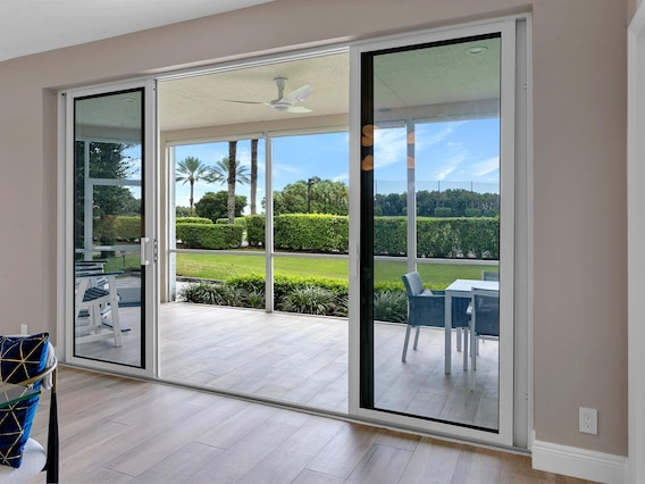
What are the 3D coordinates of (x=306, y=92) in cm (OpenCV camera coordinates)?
(-16, -145, 476)

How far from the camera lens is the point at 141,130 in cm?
390

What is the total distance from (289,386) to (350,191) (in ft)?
5.33

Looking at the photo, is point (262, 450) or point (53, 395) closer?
point (53, 395)

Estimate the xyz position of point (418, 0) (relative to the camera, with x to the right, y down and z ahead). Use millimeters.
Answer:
(548, -1379, 2806)

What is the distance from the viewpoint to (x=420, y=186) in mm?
2965

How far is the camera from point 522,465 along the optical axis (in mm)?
2559

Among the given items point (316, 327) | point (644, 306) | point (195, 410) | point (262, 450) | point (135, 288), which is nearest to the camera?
point (644, 306)

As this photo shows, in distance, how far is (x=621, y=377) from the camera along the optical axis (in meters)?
2.40

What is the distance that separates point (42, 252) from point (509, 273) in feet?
12.3

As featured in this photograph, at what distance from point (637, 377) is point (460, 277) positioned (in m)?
1.00

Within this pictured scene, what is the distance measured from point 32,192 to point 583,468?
4.50m

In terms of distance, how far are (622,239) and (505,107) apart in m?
0.91

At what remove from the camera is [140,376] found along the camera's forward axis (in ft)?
12.8

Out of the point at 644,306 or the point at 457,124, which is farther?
the point at 457,124

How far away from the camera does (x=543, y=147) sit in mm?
2566

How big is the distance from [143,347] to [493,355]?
105 inches

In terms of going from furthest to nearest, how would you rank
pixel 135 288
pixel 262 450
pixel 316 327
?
pixel 316 327 → pixel 135 288 → pixel 262 450

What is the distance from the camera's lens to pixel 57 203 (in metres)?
4.28

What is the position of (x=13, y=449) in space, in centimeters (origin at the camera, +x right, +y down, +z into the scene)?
(-98, 66, 154)

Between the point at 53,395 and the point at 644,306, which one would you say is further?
the point at 644,306

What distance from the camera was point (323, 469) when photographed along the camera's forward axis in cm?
248

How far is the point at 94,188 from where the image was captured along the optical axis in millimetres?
4162
